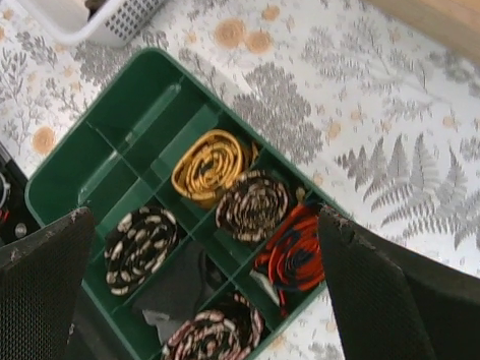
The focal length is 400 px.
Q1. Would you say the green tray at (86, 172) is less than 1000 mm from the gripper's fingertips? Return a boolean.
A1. true

